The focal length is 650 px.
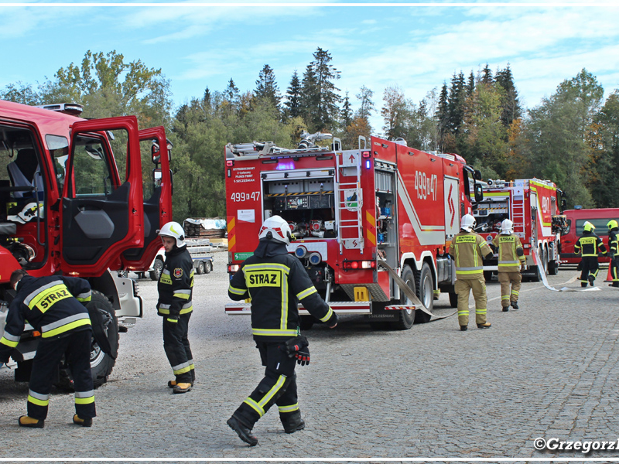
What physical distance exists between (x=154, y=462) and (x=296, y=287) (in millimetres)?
1685

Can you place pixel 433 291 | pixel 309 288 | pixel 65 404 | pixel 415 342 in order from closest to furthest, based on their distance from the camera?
pixel 309 288 < pixel 65 404 < pixel 415 342 < pixel 433 291

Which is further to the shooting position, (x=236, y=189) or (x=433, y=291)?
(x=433, y=291)

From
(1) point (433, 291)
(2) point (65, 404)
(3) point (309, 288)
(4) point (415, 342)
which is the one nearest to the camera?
(3) point (309, 288)

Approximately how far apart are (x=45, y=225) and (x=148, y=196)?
1734 millimetres

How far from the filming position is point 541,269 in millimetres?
18283

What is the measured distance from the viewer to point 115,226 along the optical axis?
24.1 ft

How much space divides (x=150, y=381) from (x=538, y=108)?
64922 millimetres

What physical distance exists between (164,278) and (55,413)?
178 cm

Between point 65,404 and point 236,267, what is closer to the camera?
point 65,404

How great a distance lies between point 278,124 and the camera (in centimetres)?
5506

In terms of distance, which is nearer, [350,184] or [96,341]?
[96,341]

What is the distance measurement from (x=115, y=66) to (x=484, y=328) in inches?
1813

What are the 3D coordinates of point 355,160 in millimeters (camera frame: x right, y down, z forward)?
(722, -1123, 10144)

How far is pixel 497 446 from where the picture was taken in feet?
15.5

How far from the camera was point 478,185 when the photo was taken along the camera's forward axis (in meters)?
15.8

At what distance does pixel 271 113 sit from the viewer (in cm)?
5661

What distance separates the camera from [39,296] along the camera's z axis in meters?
5.65

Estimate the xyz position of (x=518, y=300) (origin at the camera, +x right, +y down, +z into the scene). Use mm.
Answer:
(4991, 1639, 15527)

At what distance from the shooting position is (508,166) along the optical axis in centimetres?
7691

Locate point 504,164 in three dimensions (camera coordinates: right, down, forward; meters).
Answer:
(23.11, -8.04, 77.03)

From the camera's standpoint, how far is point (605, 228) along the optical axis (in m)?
28.2

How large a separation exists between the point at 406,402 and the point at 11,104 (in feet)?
16.9
